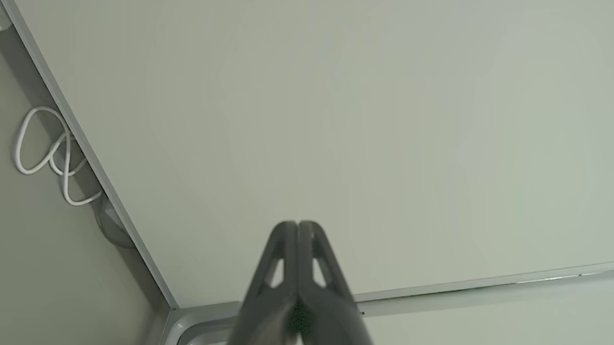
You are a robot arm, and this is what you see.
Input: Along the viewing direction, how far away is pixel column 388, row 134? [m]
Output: ~0.686 m
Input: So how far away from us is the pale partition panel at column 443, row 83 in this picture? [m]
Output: ~0.645 m
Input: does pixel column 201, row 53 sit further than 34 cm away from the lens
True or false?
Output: true
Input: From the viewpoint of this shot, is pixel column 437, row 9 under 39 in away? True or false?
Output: true
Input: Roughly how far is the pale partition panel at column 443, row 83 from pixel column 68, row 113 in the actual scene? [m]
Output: ~0.616 m
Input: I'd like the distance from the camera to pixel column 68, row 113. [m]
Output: ~0.689 m
